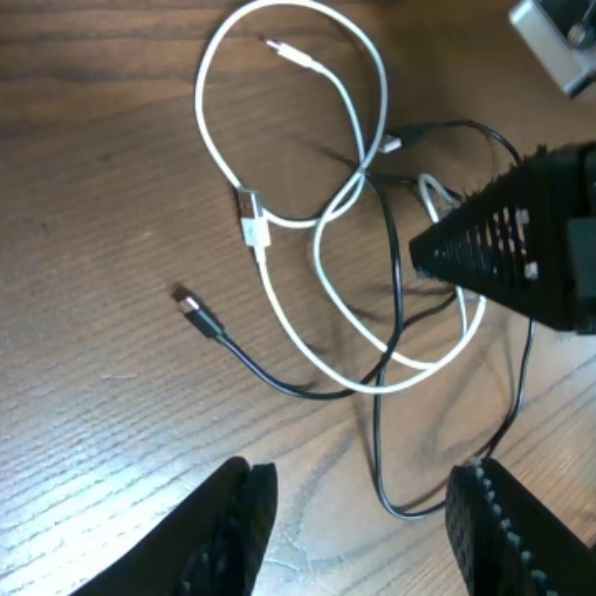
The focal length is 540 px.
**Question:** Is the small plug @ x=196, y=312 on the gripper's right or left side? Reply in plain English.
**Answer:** My answer: left.

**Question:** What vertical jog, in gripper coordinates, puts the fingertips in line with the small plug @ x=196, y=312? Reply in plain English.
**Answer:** It's 1.5 inches down.

